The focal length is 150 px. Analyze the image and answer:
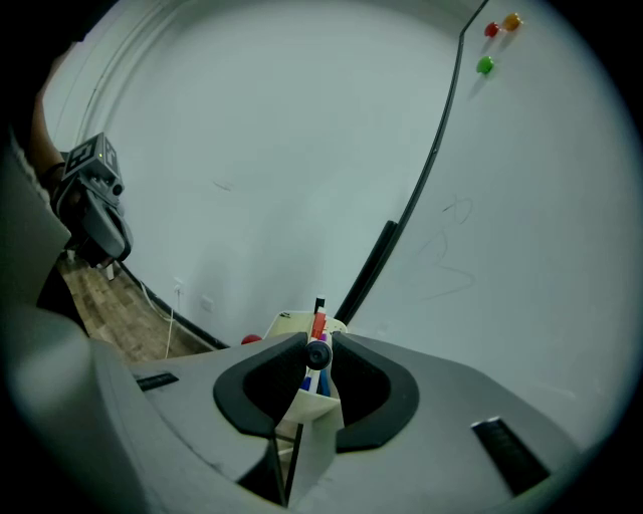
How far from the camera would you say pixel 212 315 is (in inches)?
31.17

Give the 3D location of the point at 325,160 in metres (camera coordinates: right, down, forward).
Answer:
(0.012, -0.393, 0.556)

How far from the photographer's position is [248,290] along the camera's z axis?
725 mm

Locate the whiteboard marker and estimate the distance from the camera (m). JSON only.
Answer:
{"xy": [317, 354], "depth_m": 0.098}

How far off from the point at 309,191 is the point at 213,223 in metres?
0.50

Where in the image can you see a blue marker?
[307, 381]

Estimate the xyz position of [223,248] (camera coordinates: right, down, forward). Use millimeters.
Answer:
(-489, -41, 677)

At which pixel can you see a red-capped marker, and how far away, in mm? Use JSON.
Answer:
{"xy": [317, 326], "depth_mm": 194}

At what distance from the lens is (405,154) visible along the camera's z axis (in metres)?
0.52

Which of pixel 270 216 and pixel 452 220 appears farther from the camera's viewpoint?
pixel 270 216

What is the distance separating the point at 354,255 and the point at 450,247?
0.56 metres

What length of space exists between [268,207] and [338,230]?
0.31 m

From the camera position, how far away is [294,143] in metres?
0.54

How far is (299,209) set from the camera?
61.3 cm

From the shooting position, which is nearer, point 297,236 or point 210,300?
point 297,236

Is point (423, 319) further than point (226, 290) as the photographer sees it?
No

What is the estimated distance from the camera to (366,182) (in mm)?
567

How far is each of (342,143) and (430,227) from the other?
601 millimetres

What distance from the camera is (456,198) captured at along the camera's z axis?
0.310ft

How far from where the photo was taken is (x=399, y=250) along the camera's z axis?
16.5 centimetres
